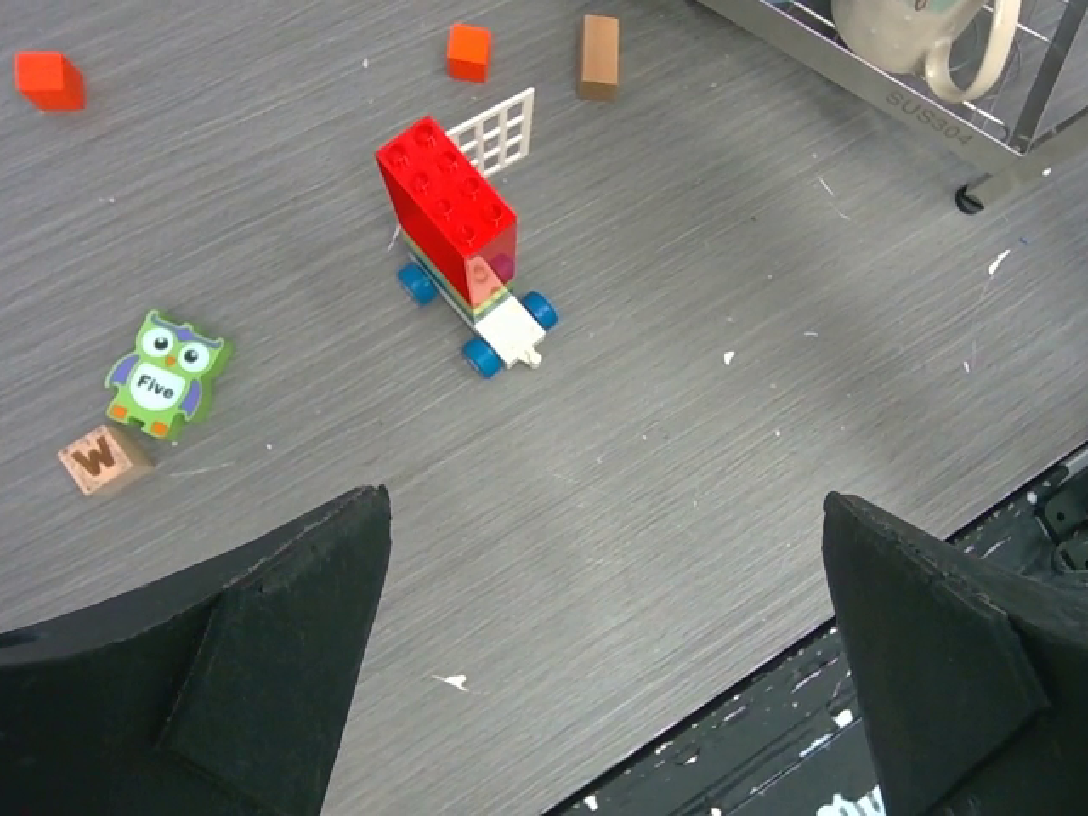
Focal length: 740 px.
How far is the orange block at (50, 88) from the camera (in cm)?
43.4
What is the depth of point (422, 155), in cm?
33.6
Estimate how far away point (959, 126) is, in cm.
49.0
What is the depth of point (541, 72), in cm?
52.2
